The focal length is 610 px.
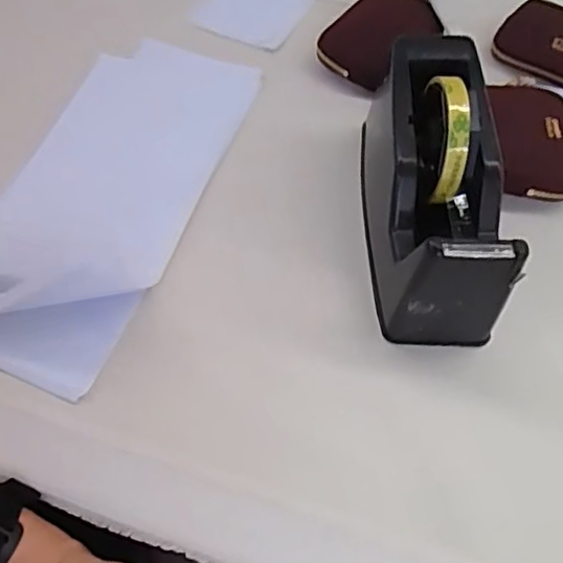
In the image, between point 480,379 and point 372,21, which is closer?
point 480,379

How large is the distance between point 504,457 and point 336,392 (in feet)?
0.349

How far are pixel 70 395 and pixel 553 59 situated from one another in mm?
478

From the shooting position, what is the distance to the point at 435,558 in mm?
347

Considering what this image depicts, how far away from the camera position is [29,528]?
34.0 centimetres

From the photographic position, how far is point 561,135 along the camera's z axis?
1.601 ft

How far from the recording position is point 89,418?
14.66 inches

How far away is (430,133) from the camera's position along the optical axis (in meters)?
0.410

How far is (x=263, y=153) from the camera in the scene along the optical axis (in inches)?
19.70

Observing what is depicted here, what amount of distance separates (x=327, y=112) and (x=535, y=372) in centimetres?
26.2

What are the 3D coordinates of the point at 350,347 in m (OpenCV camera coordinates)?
(0.046, 0.045, 0.424)

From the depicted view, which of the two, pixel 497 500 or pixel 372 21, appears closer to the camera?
pixel 497 500

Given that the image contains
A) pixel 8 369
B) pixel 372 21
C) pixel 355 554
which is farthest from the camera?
pixel 372 21

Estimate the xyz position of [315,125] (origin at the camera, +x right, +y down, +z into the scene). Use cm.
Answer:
(2.8, -13.1, 51.9)

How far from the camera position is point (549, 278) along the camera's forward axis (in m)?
0.452

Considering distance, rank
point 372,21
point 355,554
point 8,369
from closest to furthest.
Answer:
1. point 355,554
2. point 8,369
3. point 372,21

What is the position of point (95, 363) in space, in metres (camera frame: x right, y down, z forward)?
(-0.120, 0.053, 0.388)

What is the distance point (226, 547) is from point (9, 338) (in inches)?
7.47

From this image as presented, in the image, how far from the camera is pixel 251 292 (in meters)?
0.440

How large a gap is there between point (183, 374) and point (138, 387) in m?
0.031

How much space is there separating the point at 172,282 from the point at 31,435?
136mm

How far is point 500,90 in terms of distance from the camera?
1.696ft

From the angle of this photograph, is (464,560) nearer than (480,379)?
Yes
